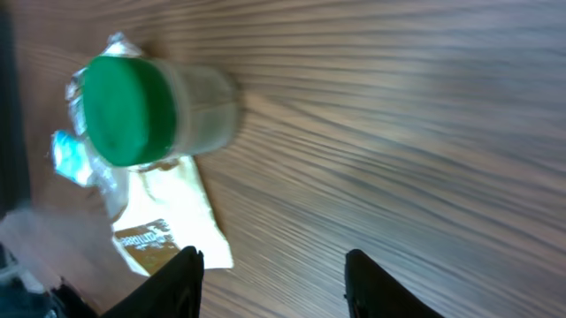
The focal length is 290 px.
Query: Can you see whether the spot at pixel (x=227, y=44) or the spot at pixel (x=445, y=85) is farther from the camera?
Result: spot at pixel (x=227, y=44)
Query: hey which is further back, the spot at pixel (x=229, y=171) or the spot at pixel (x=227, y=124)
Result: spot at pixel (x=229, y=171)
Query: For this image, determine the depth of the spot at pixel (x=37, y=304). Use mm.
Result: 528
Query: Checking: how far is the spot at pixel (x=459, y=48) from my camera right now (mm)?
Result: 146
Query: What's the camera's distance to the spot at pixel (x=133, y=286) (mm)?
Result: 354
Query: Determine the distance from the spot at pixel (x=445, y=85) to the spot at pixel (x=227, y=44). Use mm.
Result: 154
